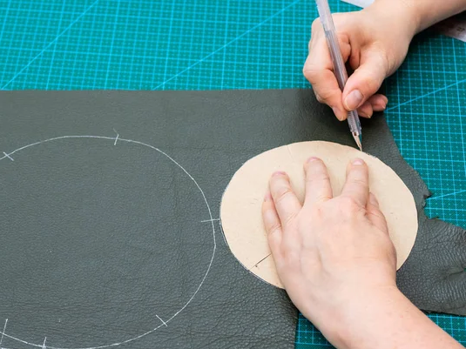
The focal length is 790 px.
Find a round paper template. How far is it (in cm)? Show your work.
Location: (293, 164)
Edges: (221, 209), (408, 190)
Apparent size = √((408 − 221)² + (209 − 190)²) = 188 px
Physical size ≈ 16.0 cm
Distance from the camera = focal length × physical size ÷ apparent size = 790 × 16.0 ÷ 188 = 67.2 cm
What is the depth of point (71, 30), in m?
0.800
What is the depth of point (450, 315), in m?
0.647
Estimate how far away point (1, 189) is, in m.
0.696
